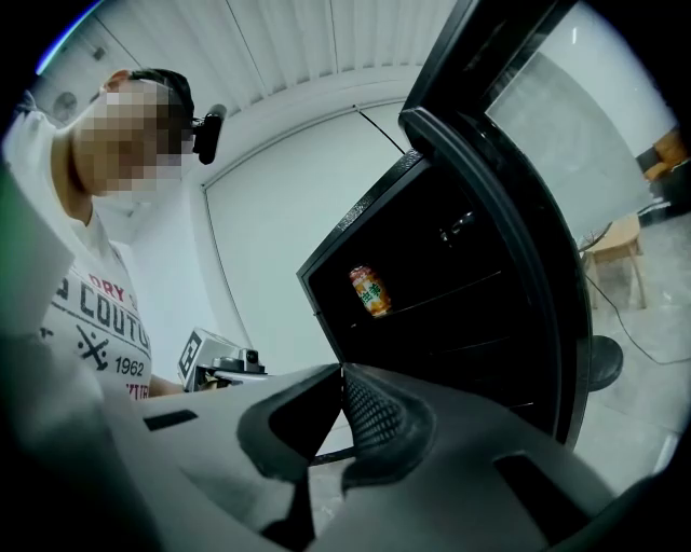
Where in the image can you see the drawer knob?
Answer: No drawer knob in view, so I can't say.
What's the straight distance from the point at (322, 236) over to the point at (227, 203), in mm? Roughly is fine.
Answer: 914 mm
Between the point at (230, 148) and the point at (333, 145), what's the distance, in mm? Roughly is fine.
Answer: 922 mm
Find a can and give the pixel.
Answer: (370, 290)
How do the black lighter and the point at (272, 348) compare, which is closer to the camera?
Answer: I can't find the black lighter in this picture.
